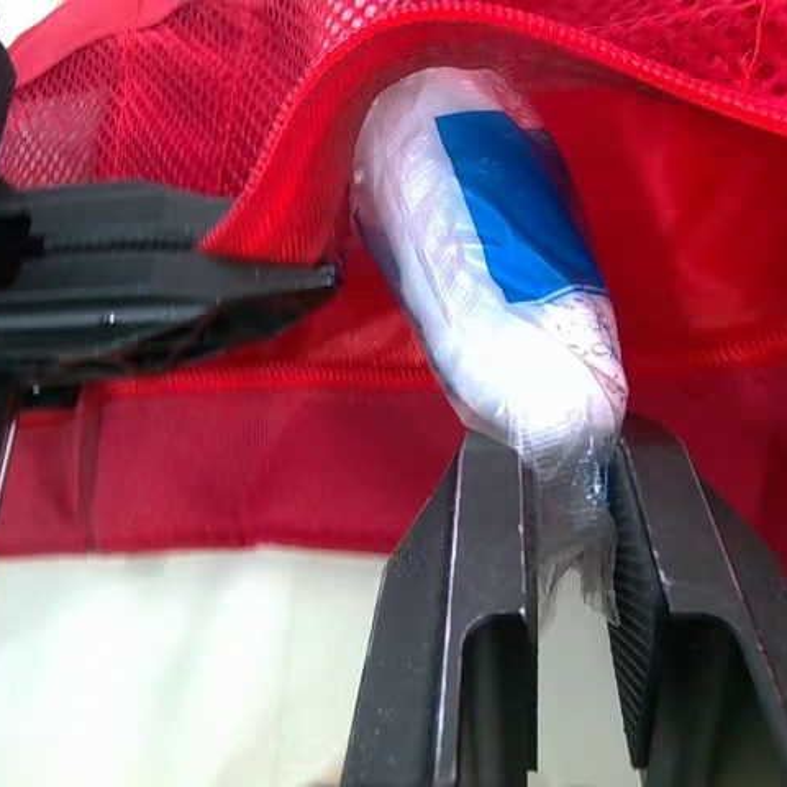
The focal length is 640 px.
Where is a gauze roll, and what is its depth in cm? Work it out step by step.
Pixel: (463, 197)
Edge pixels: (441, 379), (606, 295)
Apparent span = √((606 - 441)² + (379 - 295)²) = 185 px
Physical span ≈ 2.4 cm
Distance from the camera = focal length · physical span / apparent span = 640 · 2.4 / 185 = 8.3 cm
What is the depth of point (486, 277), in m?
0.083
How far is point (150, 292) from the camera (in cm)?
10.8
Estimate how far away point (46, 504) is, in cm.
16.5
